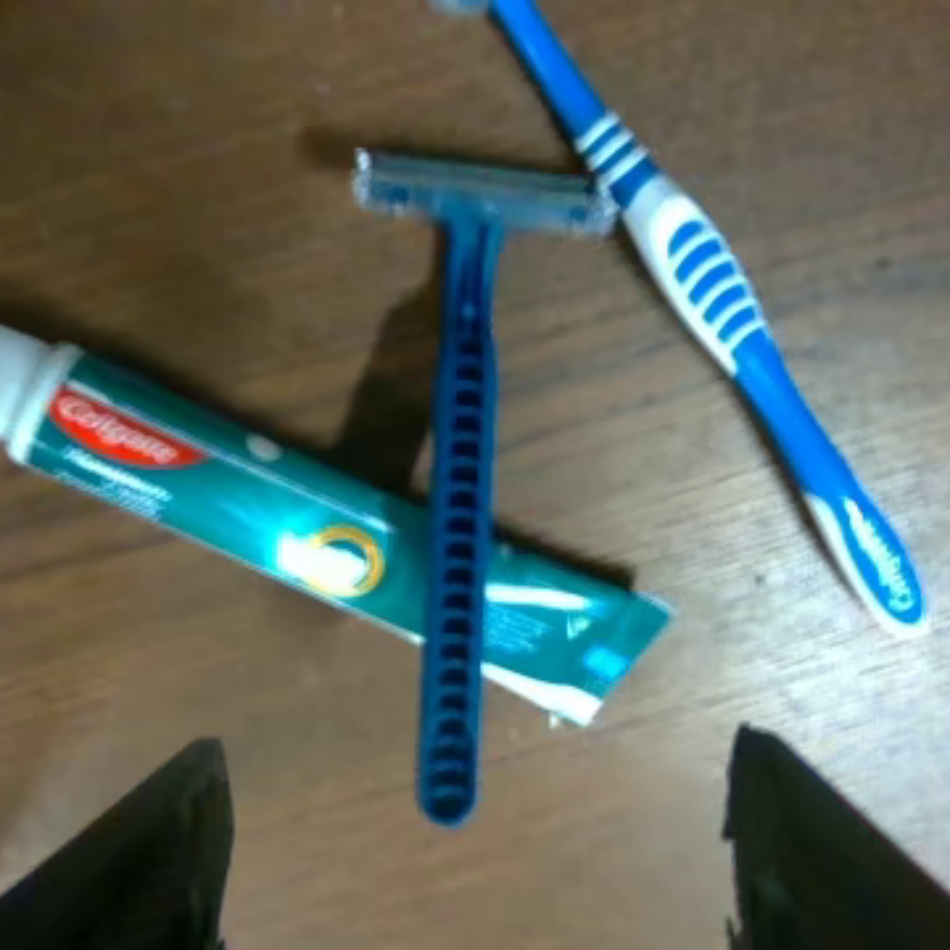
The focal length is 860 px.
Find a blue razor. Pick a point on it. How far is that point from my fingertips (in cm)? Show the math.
Where the fingertips would meet: at (447, 787), depth ≈ 9.5 cm
Blue razor: at (489, 201), depth ≈ 14.1 cm
Forward = object depth − fingertip depth = 14.1 − 9.5 = 4.6 cm
Right of the fingertips ≈ 0.7 cm
Down from the fingertips ≈ -7.9 cm
Distance = √(forward² + right² + down²) = √(4.6² + 0.7² + (-7.9)²) = 9.2 cm
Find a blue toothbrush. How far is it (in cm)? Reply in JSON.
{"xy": [682, 246], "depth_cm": 14.4}
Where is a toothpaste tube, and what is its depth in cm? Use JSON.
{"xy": [83, 420], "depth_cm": 13.8}
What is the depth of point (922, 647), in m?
0.195
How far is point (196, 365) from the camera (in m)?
0.158
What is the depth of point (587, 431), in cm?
16.9
